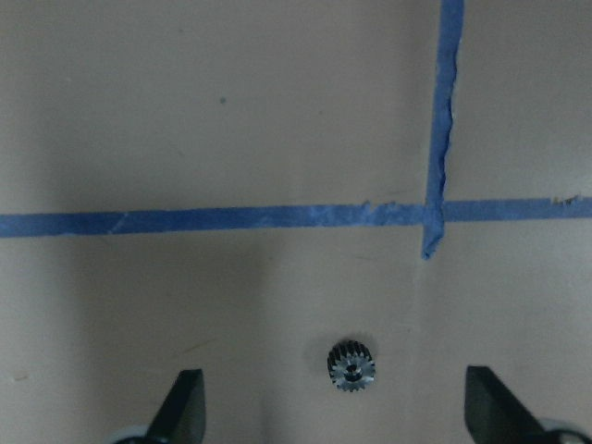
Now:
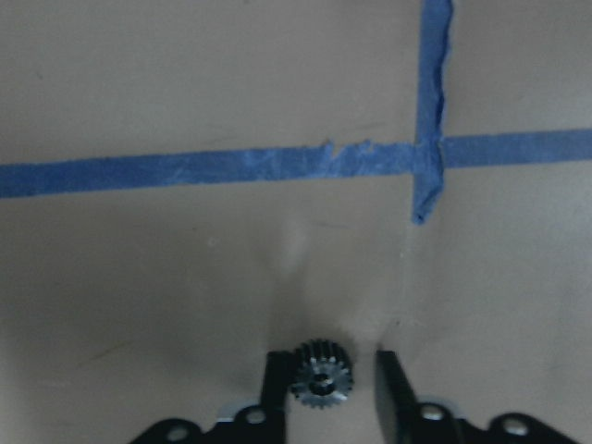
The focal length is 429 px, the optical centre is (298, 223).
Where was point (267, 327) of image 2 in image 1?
[315, 331]
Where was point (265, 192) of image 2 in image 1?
[322, 235]
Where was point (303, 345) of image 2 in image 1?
[339, 344]
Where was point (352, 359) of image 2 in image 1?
[373, 355]
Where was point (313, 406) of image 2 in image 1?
[345, 389]
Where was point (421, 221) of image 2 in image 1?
[427, 257]
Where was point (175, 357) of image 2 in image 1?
[247, 351]
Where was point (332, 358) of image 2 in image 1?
[361, 353]
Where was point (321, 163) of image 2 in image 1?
[361, 216]
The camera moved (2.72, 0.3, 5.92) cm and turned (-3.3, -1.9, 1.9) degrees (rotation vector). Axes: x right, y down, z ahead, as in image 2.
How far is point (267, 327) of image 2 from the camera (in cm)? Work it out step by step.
In image 1: (315, 331)
Lens distortion: small
With the camera's turn undone = (315, 331) rotated by (3.3, 1.9, -1.9) degrees = (332, 304)
Disparity in x = 332 − 267 = 65 px
Pixels from centre = 332 − 298 = 34 px
Depth = (focal length × move right − pixels from centre × move ahead) / disparity = (429 × 2.72 − 34 × 5.92) / 65 = (1166.88 − 201.28) / 65 = 965.6 / 65 = 14.9 cm
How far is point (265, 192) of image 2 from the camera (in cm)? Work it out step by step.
In image 1: (322, 235)
Lens distortion: small
With the camera's turn undone = (322, 235) rotated by (3.3, 1.9, -1.9) degrees = (336, 209)
Disparity in x = 336 − 265 = 71 px
Pixels from centre = 336 − 298 = 38 px
Depth = (focal length × move right − pixels from centre × move ahead) / disparity = (429 × 2.72 − 38 × 5.92) / 71 = (1166.88 − 224.96) / 71 = 941.92 / 71 = 13.3 cm
